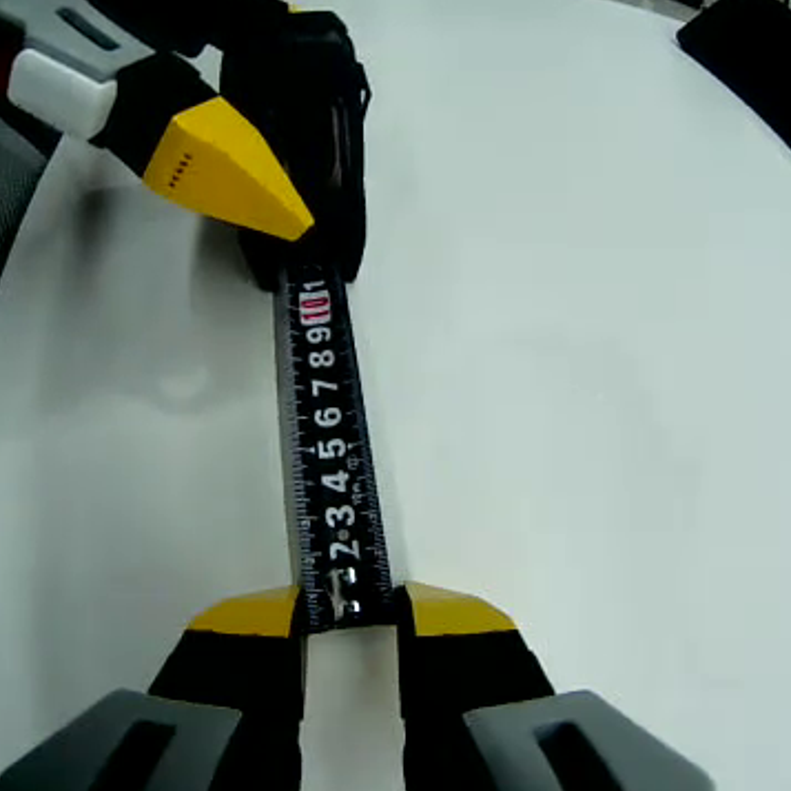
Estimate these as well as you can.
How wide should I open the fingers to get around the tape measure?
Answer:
around 0.9 inches
